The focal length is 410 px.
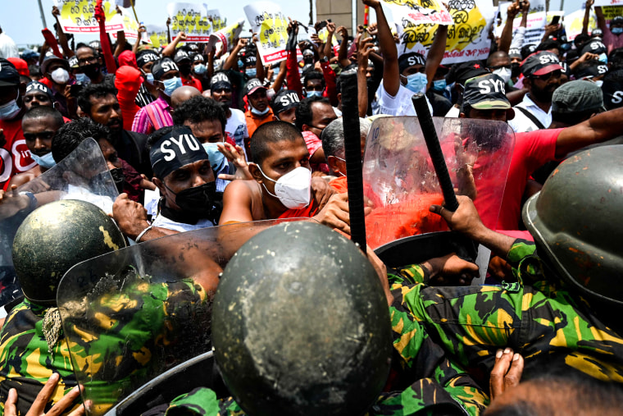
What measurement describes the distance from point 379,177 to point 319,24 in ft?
37.7

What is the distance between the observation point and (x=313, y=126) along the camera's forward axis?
5004mm

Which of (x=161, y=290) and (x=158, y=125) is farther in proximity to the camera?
(x=158, y=125)

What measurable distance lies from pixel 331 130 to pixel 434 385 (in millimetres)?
2576

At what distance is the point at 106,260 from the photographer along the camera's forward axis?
1.41 meters

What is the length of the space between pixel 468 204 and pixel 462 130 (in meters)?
0.45

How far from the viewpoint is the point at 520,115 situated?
195 inches

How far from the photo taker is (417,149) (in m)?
2.19

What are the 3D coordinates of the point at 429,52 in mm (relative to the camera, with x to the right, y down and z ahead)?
(1661, -2188, 5754)

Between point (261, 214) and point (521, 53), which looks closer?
point (261, 214)

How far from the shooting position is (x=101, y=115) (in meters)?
4.71

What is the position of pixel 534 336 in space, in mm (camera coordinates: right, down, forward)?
(869, 501, 1586)

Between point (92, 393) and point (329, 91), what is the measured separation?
7316mm

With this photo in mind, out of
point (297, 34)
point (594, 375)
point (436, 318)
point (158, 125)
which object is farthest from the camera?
point (297, 34)

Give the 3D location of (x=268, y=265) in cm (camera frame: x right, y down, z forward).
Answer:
(-9, 13, 89)

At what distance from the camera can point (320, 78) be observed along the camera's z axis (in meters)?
7.98

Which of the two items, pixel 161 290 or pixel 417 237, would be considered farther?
pixel 417 237

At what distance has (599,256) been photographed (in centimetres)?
142

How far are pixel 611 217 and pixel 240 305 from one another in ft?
4.22

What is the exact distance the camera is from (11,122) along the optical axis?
15.7 ft

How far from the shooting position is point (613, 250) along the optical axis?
1392 mm

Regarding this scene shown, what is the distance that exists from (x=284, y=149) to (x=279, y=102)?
3.59 meters

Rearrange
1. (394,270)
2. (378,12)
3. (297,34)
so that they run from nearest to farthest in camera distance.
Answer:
(394,270)
(378,12)
(297,34)
